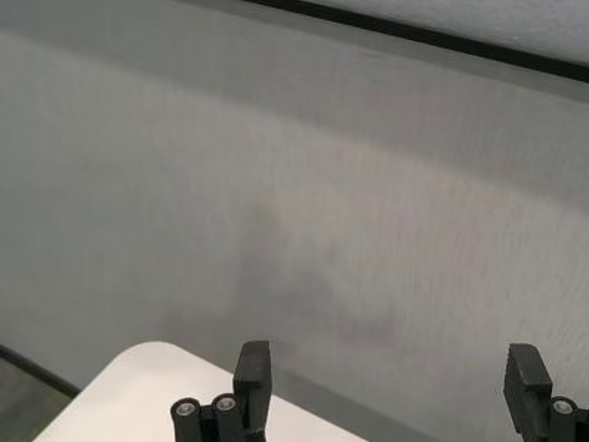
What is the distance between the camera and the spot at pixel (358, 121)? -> 0.528 m
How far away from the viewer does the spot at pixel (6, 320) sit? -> 1.369 m
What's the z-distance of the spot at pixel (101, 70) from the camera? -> 0.689 m
